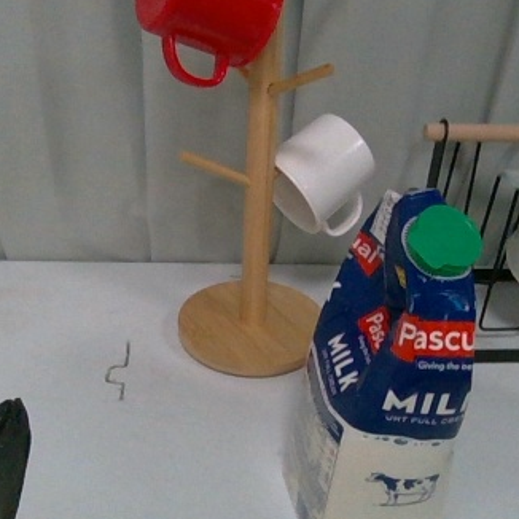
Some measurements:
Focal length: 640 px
Input: Is the milk on the left or right of the gripper as seen in the photo?
Output: right
Input: If the end effector travels 3 in straight along where it's pointed, does it stop short of the milk?
Output: yes
